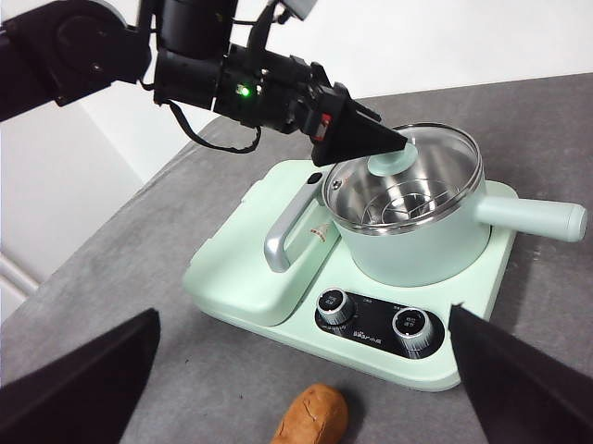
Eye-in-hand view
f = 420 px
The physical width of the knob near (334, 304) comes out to 0.03 m.
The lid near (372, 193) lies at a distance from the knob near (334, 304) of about 0.13 m.
